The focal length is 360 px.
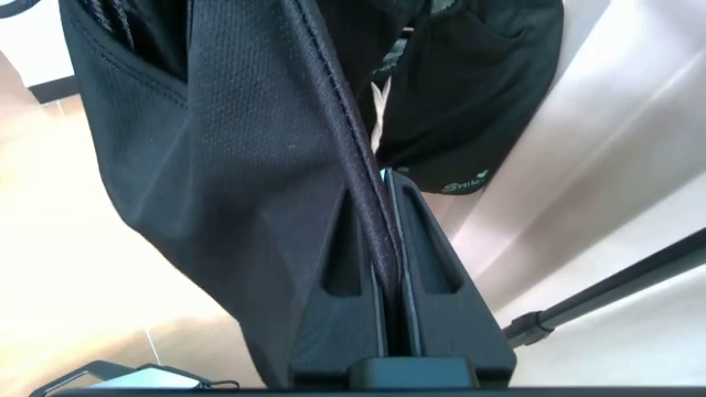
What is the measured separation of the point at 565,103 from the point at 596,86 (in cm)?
5.0

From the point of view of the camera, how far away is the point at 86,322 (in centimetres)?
99.2

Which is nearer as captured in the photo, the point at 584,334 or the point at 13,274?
the point at 584,334

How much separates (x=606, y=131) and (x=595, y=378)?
51.8 centimetres

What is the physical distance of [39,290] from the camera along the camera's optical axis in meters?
1.018

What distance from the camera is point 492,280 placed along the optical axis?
0.947 m

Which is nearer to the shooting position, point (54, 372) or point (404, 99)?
point (404, 99)

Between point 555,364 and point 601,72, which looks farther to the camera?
point 555,364

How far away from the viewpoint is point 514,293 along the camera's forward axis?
90.0 cm

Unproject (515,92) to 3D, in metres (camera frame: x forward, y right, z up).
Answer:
(0.507, 0.234, 0.153)

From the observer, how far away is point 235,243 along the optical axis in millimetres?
171

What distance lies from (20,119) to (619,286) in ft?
5.905

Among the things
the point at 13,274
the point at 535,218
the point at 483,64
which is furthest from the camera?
the point at 13,274

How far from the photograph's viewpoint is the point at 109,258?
43.13 inches

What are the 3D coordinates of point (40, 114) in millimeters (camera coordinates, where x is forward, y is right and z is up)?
(1317, -1176, 318)

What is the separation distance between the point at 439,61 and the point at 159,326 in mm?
1036

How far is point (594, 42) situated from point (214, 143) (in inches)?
20.61

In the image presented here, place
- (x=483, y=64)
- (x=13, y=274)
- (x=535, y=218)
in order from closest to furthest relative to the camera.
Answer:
(x=483, y=64)
(x=535, y=218)
(x=13, y=274)

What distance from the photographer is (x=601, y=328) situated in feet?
2.274

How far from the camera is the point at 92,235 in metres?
1.122

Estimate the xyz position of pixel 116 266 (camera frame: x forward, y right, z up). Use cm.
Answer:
(108.8, -73.1, -21.0)

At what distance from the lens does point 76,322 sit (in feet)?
3.243

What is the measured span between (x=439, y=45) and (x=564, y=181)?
0.350 metres
